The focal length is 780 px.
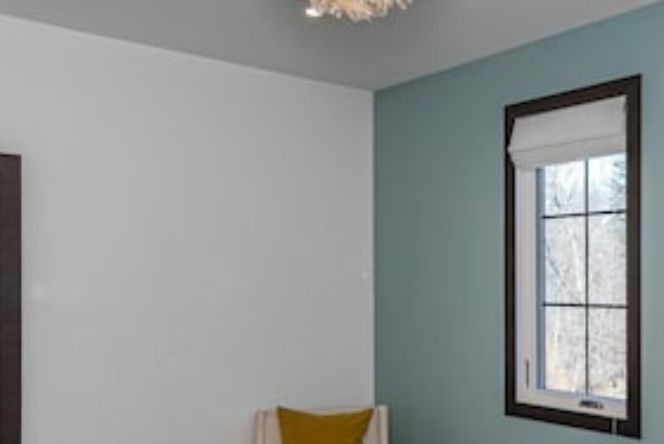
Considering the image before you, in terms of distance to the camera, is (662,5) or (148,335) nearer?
(662,5)

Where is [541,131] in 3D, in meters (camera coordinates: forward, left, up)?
(3.75, -1.02, 0.44)

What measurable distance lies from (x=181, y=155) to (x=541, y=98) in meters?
1.89

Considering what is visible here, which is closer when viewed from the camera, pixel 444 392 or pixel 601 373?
pixel 601 373

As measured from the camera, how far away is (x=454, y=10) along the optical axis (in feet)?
11.4

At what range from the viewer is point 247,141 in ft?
15.0

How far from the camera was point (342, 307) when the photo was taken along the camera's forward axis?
4.82 meters

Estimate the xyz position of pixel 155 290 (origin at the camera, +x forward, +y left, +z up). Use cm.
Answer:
(425, 87, -36)

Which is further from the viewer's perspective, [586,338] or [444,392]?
[444,392]

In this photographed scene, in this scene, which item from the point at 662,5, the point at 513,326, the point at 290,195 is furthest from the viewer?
the point at 290,195

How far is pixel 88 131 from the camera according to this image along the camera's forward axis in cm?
415

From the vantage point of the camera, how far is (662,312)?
10.2 feet

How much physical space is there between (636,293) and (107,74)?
2.75 m

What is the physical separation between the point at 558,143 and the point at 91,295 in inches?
93.4

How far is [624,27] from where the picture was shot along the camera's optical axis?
11.1ft

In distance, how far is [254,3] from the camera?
358 centimetres

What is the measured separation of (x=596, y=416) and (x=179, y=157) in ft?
8.20

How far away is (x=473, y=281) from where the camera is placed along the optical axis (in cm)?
416

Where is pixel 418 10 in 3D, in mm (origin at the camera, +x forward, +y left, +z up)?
(3519, -393, 913)

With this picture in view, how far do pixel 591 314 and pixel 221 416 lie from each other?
2.09 m

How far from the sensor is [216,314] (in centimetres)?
441

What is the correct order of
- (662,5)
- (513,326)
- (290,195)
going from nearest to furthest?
1. (662,5)
2. (513,326)
3. (290,195)

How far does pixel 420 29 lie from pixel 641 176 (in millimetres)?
1246
